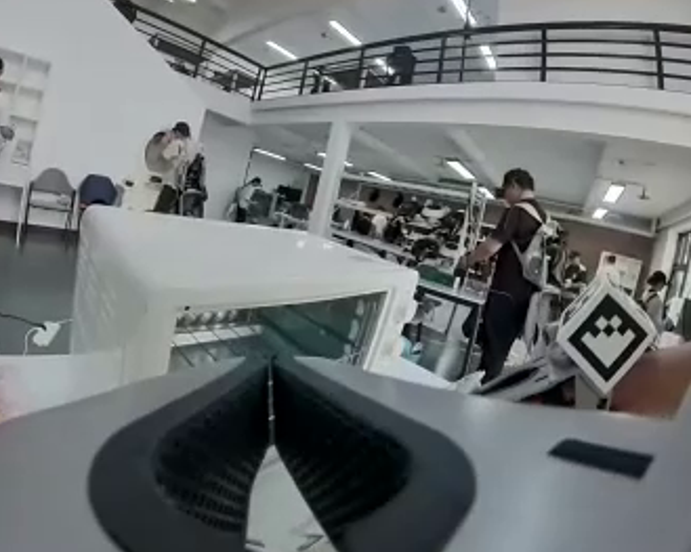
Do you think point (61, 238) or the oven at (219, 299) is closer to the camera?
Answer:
the oven at (219, 299)
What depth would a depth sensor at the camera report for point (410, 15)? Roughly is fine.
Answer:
4.7 m
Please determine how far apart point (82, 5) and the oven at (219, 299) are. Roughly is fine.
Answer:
4.1 m
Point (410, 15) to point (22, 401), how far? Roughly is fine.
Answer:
6.9 m
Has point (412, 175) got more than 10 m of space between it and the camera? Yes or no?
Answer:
no
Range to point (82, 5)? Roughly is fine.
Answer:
1.8 m
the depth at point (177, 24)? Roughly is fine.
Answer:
3.7 m
